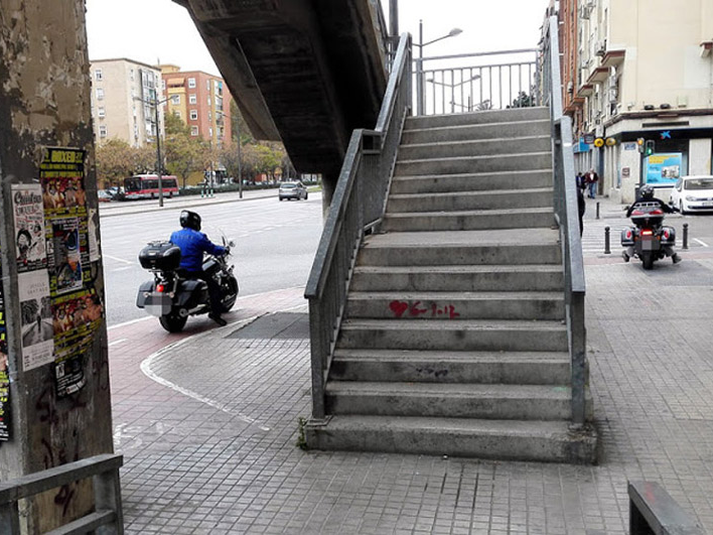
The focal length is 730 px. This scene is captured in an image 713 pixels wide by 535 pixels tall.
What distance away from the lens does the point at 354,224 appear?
6.76 m

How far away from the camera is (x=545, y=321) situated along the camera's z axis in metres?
5.85

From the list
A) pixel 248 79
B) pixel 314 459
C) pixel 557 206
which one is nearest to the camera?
pixel 314 459

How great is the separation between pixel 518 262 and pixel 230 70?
4.39 meters

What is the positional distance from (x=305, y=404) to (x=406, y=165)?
11.2 feet

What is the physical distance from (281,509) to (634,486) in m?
2.55

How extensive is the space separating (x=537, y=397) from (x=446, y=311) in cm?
116

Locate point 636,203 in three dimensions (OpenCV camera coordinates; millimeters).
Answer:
(5526, -1270, 14344)

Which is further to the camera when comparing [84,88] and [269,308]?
[269,308]

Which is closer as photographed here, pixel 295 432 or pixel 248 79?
pixel 295 432

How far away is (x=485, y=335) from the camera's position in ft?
18.8

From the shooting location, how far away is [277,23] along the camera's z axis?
718 centimetres

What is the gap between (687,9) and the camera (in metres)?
33.1

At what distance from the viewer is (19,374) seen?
3468 mm

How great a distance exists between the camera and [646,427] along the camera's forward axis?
5.50 metres

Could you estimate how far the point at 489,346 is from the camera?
573cm

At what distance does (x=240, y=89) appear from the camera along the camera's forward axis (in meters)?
9.21

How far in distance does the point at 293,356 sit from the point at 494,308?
9.72 feet

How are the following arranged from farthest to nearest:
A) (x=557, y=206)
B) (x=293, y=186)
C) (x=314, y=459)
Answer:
1. (x=293, y=186)
2. (x=557, y=206)
3. (x=314, y=459)

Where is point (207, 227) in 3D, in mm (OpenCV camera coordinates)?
(-6055, -1642, 29600)

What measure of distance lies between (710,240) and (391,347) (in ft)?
51.5

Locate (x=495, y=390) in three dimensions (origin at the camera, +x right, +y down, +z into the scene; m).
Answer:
(1.03, 0.90, 5.35)

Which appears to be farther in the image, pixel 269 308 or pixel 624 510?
pixel 269 308
